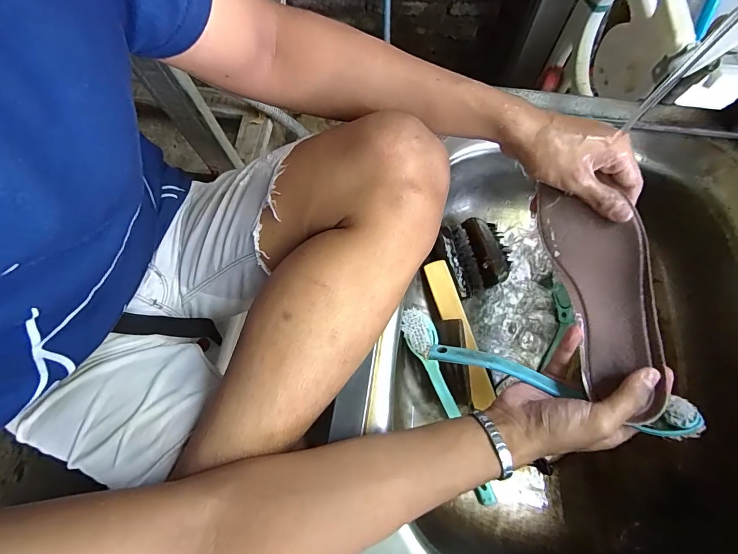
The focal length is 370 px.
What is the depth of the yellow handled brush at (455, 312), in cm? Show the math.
Edges: (432, 261), (487, 408)
Actual size across the view ≈ 19.6 cm
Apparent size = √((487 − 432)² + (408 − 261)²) = 157 px
Distance from the camera = focal length × actual size ÷ apparent size = 370 × 19.6 ÷ 157 = 46.2 cm
